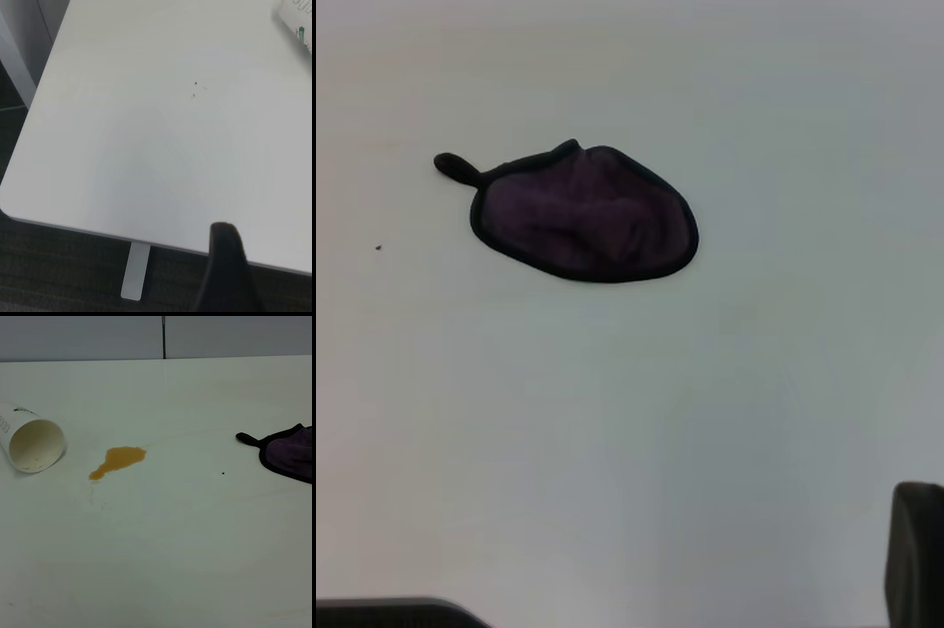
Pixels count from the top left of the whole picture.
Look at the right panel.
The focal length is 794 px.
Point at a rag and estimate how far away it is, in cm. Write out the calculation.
Position in the image: (586, 214)
Edge pixels: (471, 224), (686, 202)
Size in the image = √((686 − 471)² + (224 − 202)²) = 216 px
True size ≈ 15.7 cm
Depth = focal length × true size ÷ size in the image = 794 × 15.7 ÷ 216 = 57.7 cm
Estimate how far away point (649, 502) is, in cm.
48.1
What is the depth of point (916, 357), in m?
0.547
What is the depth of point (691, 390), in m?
0.523
